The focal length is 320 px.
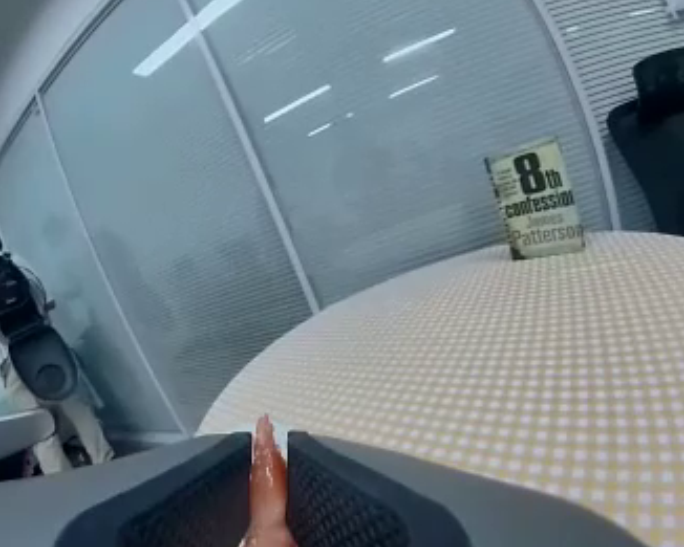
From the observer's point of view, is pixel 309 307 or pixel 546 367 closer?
pixel 546 367

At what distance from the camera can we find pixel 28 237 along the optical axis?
1460 millimetres

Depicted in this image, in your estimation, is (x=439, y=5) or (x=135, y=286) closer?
(x=439, y=5)

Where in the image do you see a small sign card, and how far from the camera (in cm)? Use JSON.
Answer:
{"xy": [538, 204], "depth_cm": 67.1}

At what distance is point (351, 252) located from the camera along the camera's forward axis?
44.52 inches

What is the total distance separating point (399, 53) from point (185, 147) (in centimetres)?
86.5

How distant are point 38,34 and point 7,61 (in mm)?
412

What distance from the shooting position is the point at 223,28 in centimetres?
96.2

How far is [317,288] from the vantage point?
1.194m

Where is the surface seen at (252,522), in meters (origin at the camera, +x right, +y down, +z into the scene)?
(-0.027, 0.087, 0.089)

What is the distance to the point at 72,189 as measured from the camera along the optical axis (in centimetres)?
128.2

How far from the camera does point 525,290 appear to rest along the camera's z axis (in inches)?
23.41

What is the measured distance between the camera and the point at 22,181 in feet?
4.409

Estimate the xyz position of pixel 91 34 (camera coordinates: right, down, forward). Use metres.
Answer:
(-1.152, -1.215, 1.022)

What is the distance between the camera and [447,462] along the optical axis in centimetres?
30.0

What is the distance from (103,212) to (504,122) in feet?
5.698

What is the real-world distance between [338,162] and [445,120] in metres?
0.367

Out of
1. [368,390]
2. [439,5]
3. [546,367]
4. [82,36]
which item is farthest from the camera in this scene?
[82,36]
